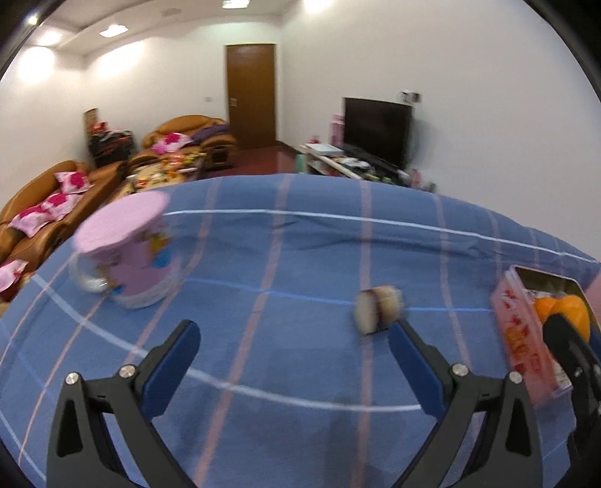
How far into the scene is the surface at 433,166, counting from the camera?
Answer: 1189 millimetres
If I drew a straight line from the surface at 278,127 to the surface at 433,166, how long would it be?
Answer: 3460 millimetres
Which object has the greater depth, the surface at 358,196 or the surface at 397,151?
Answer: the surface at 397,151
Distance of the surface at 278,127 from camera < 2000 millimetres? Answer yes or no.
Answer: no
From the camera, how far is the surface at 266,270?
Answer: 220 millimetres
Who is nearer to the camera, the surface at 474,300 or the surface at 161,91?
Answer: the surface at 474,300
